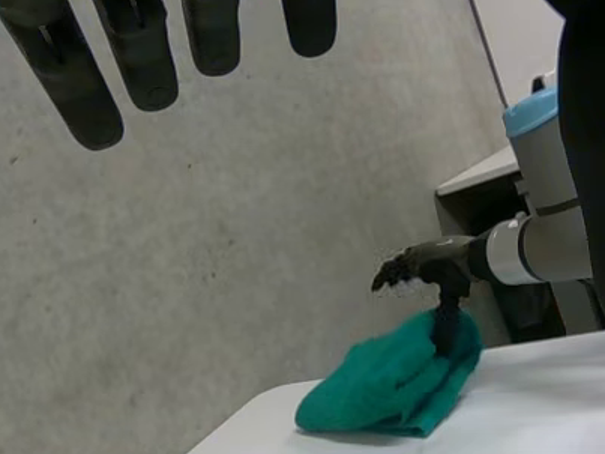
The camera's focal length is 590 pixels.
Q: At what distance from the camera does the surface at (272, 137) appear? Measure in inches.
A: Close to 46.7 in.
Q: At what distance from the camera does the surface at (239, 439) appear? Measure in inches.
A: Close to 30.9 in.
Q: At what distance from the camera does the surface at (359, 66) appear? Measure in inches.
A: Close to 61.9 in.
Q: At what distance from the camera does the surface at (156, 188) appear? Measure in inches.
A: Close to 35.9 in.
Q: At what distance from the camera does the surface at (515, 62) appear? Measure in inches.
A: Close to 92.4 in.
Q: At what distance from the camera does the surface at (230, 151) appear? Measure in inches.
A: Close to 42.3 in.
